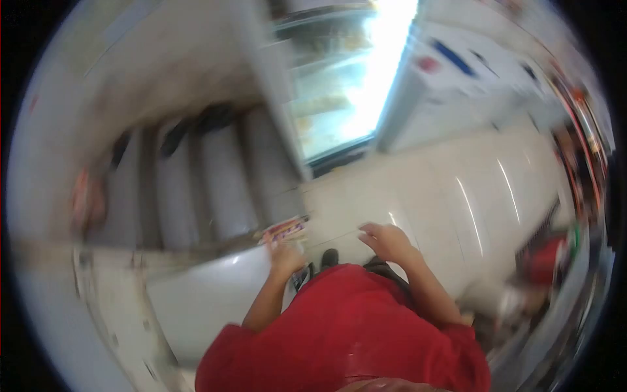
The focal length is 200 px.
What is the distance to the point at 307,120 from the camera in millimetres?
932

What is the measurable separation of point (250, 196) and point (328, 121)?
0.672 m

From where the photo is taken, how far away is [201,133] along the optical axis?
1.191 metres

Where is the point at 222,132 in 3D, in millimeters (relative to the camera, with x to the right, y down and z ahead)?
(-647, -487, 1258)

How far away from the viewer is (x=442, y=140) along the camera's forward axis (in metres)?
1.282

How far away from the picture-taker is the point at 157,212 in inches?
37.38

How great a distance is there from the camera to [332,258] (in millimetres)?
1334

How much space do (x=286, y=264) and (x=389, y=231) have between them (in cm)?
29.1

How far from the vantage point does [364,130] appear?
1.255 m

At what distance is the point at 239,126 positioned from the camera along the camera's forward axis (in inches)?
51.43

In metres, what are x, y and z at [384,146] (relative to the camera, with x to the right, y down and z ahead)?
(0.515, -0.402, 1.361)

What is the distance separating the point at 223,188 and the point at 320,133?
0.707m

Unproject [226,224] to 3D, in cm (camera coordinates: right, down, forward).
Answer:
(-52.8, 14.2, 113.6)

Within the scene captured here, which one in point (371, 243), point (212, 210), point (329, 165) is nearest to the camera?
point (371, 243)

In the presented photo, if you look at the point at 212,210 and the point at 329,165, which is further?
the point at 329,165

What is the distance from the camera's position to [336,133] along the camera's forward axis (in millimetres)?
1162

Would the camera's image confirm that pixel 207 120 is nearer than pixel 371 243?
No

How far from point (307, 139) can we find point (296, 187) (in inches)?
16.90

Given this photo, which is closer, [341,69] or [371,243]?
[371,243]

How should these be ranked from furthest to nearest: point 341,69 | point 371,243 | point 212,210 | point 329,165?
1. point 329,165
2. point 212,210
3. point 341,69
4. point 371,243

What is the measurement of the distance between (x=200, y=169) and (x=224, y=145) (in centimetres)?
24.3

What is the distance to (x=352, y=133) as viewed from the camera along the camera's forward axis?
1.252 m

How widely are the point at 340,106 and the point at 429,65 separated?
20.24 inches
